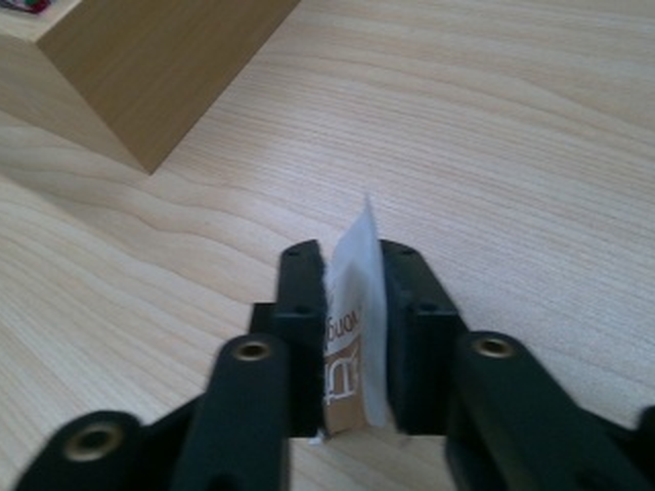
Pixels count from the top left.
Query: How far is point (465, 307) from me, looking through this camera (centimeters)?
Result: Roughly 14.8 centimeters from the viewpoint.
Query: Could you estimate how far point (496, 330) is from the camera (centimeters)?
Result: The depth is 14.2 centimeters.
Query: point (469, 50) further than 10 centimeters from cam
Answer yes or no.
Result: Yes
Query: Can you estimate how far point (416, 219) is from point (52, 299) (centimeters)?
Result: approx 15.7 centimeters
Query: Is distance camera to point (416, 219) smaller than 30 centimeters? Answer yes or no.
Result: Yes
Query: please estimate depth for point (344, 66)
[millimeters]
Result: Estimated at 220 millimeters.
